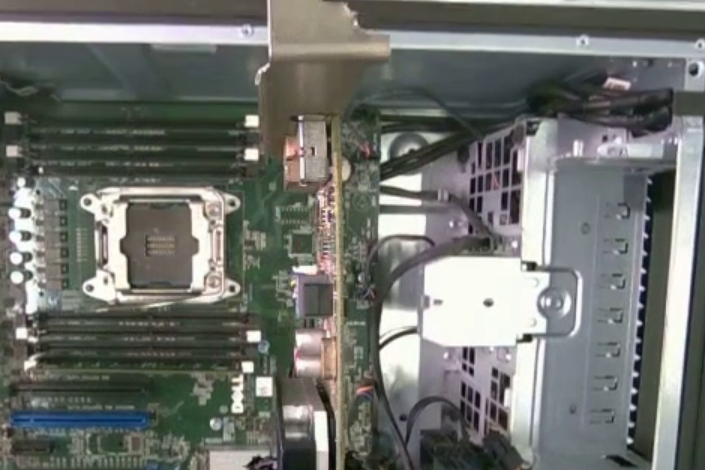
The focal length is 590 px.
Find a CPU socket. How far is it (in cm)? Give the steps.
Pixel: (159, 235)
Edges: (94, 246), (223, 243)
Apparent size = √((223 - 94)² + (246 - 243)²) = 129 px
True size ≈ 8.4 cm
Distance = focal length × true size / apparent size = 590 × 8.4 / 129 = 38.4 cm
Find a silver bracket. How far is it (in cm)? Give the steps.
Pixel: (483, 301)
Edges: (425, 301), (578, 301)
Apparent size = 578 - 425 = 153 px
True size ≈ 8.4 cm
Distance = focal length × true size / apparent size = 590 × 8.4 / 153 = 32.4 cm
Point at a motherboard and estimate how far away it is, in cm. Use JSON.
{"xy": [137, 275], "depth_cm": 38.7}
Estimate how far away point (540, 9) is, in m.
0.235
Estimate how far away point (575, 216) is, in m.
0.313
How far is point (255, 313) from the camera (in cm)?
39.4
